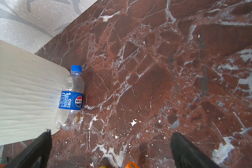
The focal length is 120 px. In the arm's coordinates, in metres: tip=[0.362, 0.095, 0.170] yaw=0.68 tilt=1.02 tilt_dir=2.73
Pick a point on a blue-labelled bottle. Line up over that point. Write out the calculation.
Blue-labelled bottle: at (72, 97)
Where the gripper would land: (163, 128)
Error right in the picture: about -0.196 m
Error up in the picture: about 0.065 m
Picture right, in the arm's axes = (cos(yaw), sin(yaw)) = (cos(0.68), sin(0.68)) = (0.778, 0.629)
Picture up, in the arm's axes = (-sin(yaw), cos(yaw)) = (-0.629, 0.778)
Move = error right * picture right + error up * picture up = -0.196 * (0.778, 0.629) + 0.065 * (-0.629, 0.778) = (-0.193, -0.073) m
Goal = tip + move = (0.362, 0.095) + (-0.193, -0.073) = (0.169, 0.022) m
Distance to move = sqrt((-0.193)^2 + (-0.073)^2) = 0.206 m
Lined up to begin with (within 0.02 m)? 0.206 >= 0.02, so no
